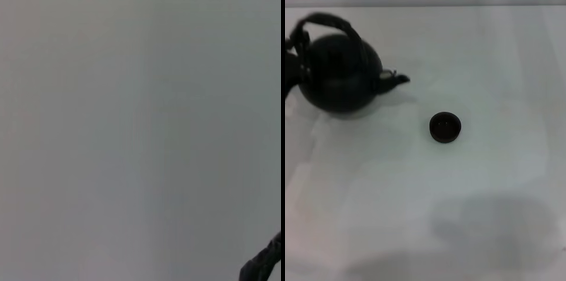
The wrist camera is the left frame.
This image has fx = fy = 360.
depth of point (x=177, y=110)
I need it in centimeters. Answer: Approx. 37.2 cm
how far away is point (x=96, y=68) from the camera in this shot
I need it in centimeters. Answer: Approx. 34.4 cm
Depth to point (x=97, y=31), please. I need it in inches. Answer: Approx. 13.4 in
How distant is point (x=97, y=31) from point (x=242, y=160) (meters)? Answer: Approx. 0.205 m
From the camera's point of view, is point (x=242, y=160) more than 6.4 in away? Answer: Yes
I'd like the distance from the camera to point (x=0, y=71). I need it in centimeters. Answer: Approx. 31.7 cm
